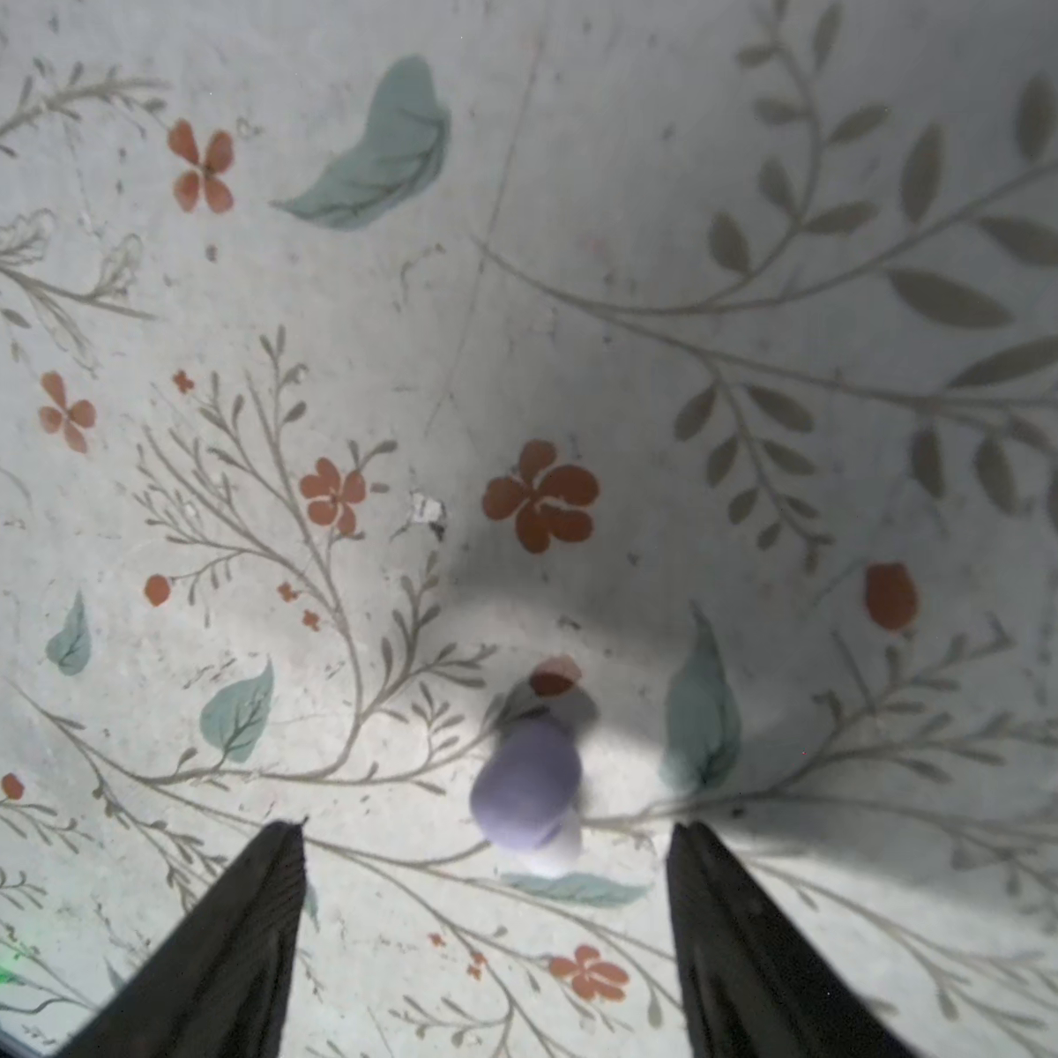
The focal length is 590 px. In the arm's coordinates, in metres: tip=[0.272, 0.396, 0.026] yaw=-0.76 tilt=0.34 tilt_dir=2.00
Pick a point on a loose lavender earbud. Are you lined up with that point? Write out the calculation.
Loose lavender earbud: at (525, 792)
Going straight down, the gripper lands at: (507, 826)
Gap right in the image: about 0.003 m
Gap up in the image: about 0.007 m
Image right, in the arm's axes = (cos(yaw), sin(yaw)) = (cos(-0.76), sin(-0.76)) = (0.725, -0.689)
Image up, in the arm's axes = (-sin(yaw), cos(yaw)) = (0.689, 0.725)
Move = gap right * image right + gap up * image up = 0.003 * (0.725, -0.689) + 0.007 * (0.689, 0.725) = (0.007, 0.003) m
New position = tip + move = (0.272, 0.396) + (0.007, 0.003) = (0.279, 0.399) m
Length of the move = sqrt(0.007^2 + 0.003^2) = 0.008 m
Lined up (within 0.02 m)? 0.008 < 0.02, so yes
